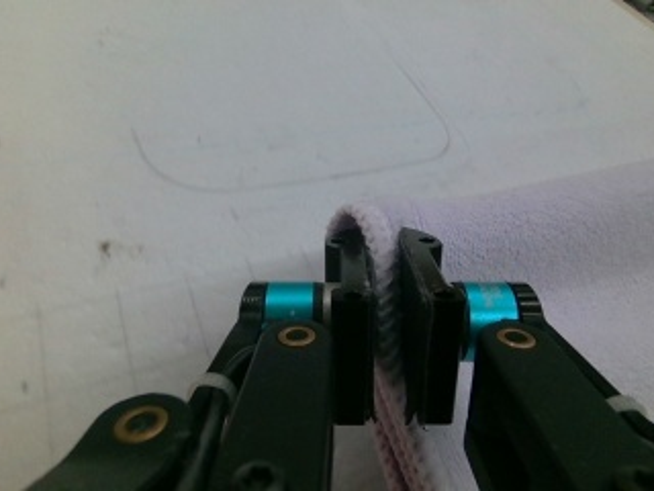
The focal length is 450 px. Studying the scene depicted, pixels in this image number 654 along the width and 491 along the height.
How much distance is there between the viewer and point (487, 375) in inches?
2.68

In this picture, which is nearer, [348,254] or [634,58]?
[348,254]

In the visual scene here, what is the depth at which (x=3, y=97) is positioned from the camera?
6.41 inches

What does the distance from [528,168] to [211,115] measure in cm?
15.3

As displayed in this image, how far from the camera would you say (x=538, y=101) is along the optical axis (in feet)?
0.869

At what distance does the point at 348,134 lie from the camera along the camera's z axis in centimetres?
19.9

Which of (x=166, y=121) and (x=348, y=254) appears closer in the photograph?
(x=348, y=254)

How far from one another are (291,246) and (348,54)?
139mm

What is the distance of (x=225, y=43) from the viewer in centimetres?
21.9

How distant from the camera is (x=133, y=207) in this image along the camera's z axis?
14.8cm

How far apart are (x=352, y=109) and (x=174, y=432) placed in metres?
0.183

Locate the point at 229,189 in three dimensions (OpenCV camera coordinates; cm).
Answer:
(-3.5, -2.1, 16.3)

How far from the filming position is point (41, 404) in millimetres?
107

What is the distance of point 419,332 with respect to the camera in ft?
0.265

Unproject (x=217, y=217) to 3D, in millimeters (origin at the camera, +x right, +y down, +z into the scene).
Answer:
(-37, -10, 153)

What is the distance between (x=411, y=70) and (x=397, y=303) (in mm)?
192
